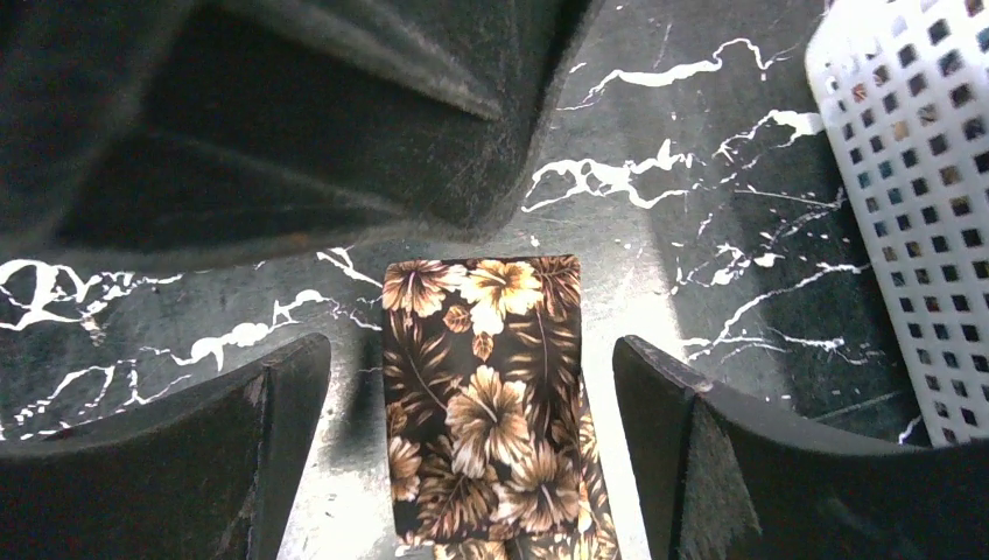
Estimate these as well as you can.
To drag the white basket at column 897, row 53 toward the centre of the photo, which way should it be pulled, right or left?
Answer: left
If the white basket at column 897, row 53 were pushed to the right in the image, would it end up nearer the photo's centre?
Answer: no
